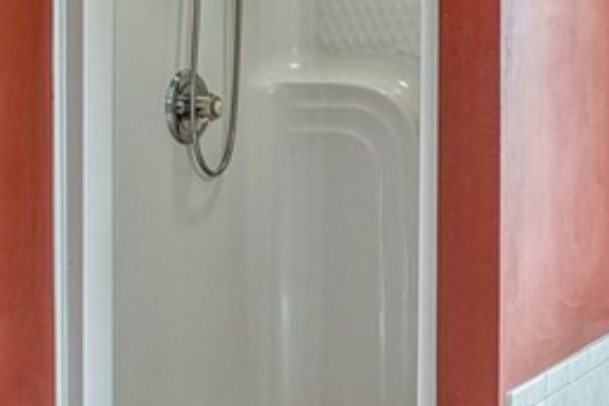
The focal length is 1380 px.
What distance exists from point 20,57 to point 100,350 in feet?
1.99

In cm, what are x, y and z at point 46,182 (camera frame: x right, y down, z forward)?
(-51, -4, 277)

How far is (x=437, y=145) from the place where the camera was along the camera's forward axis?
2.48 meters

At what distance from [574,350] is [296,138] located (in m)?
0.94

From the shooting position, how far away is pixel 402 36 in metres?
3.27

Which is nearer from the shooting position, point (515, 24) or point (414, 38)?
point (515, 24)

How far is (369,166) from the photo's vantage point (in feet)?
10.9

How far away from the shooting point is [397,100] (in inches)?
128

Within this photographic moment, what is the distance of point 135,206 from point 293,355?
66 centimetres

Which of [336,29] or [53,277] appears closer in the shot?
[53,277]

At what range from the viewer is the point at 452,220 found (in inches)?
96.9

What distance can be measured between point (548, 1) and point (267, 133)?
38.8 inches

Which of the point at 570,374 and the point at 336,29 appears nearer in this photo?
the point at 570,374

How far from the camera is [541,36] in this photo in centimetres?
258

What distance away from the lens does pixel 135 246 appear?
296cm

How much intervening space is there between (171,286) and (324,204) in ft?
1.54

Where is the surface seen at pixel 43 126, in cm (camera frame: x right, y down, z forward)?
(-51, -15, 276)

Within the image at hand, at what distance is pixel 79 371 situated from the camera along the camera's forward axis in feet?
9.21

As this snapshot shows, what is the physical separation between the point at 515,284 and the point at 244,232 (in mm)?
1023

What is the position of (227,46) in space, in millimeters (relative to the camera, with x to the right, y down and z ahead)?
(-181, -374, 3296)

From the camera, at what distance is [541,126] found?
2597mm
